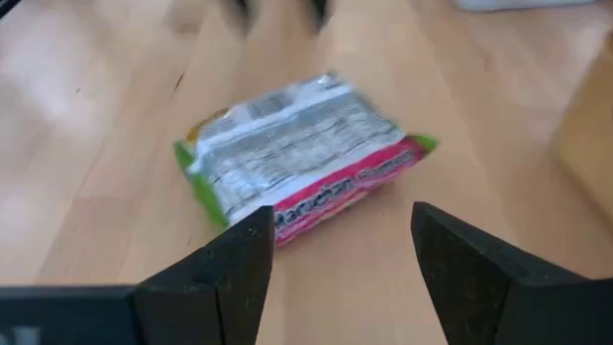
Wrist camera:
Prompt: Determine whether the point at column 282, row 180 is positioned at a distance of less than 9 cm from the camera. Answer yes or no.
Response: no

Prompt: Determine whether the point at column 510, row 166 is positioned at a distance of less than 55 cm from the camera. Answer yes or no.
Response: yes

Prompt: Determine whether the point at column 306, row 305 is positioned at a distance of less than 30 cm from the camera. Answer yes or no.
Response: yes

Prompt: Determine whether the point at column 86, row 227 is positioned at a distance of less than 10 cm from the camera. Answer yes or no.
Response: no

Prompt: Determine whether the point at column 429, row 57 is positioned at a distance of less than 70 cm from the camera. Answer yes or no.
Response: yes

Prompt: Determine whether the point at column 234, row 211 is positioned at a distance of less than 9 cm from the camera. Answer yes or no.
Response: no

